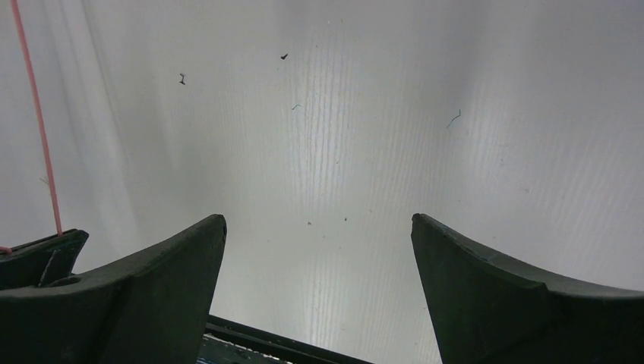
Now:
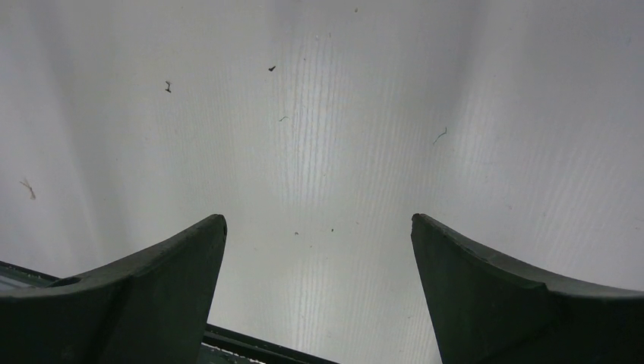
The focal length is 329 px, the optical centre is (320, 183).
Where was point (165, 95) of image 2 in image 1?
[180, 87]
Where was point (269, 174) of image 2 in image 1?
[281, 163]
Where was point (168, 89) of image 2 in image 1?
[182, 82]
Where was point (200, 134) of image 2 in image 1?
[214, 125]
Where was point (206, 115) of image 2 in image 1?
[220, 106]
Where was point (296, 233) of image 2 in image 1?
[309, 224]
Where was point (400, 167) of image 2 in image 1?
[414, 153]
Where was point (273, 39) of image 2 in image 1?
[285, 27]
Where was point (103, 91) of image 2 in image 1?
[119, 86]
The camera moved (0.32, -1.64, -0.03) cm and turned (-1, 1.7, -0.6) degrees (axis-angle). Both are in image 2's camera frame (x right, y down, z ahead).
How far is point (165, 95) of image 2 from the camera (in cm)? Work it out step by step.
Match in image 1: (180, 87)
Lens distortion: small
Without the rotation = (180, 87) rotated by (1, -1.7, 0.6) degrees = (169, 78)
Parallax in y = 78 - 95 = -17 px
Pixels from centre = 78 - 183 = -105 px
Depth = (focal length * move down - pixels from centre * move ahead) / parallax = (329 * (-1.64) - (-105) * (-0.03)) / (-17) = (-539.56 - 3.15) / (-17) = -542.71 / (-17) = 31.9 cm
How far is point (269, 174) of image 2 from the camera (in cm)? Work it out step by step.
Match in image 1: (281, 163)
Lens distortion: small
Without the rotation = (281, 163) rotated by (1, -1.7, 0.6) degrees = (271, 157)
Parallax in y = 157 - 174 = -17 px
Pixels from centre = 157 - 183 = -26 px
Depth = (focal length * move down - pixels from centre * move ahead) / parallax = (329 * (-1.64) - (-26) * (-0.03)) / (-17) = (-539.56 - 0.78) / (-17) = -540.34 / (-17) = 31.8 cm
